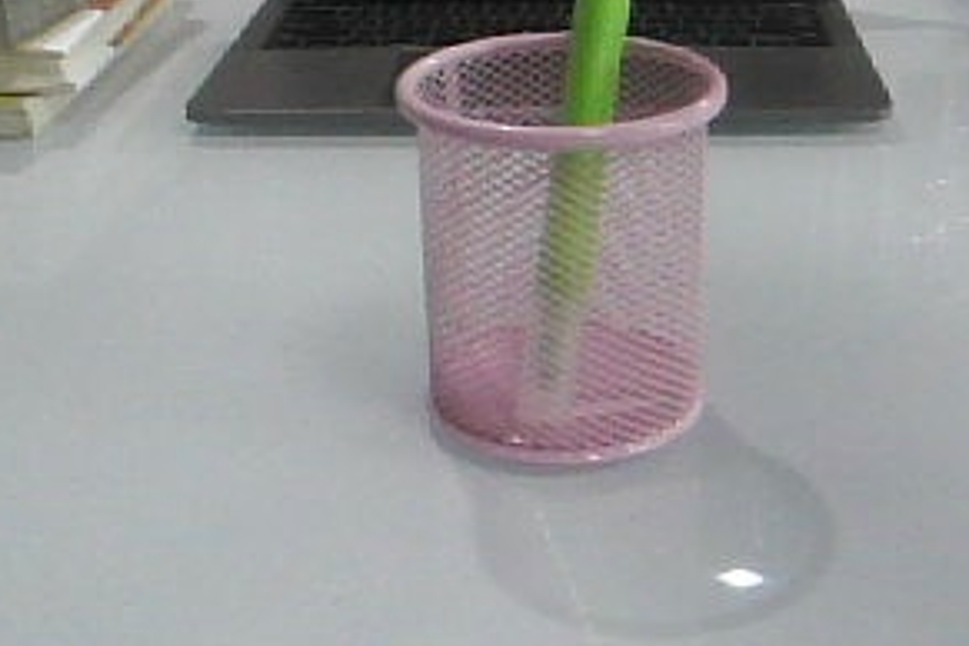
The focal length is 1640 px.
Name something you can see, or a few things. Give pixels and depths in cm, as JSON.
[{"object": "pink mesh pen holder", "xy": [567, 278], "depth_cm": 42.9}, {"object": "middle white book", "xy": [64, 58], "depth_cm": 70.2}]
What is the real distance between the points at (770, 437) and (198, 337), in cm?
18.9
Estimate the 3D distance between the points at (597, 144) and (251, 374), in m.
0.15
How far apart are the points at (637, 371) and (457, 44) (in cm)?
11.0
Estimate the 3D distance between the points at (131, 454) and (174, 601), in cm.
7.5
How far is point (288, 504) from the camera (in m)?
0.43
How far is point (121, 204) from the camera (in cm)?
62.4
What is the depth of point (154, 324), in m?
0.53
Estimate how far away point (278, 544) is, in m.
0.42
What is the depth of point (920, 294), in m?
0.55
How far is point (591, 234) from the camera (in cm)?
42.3
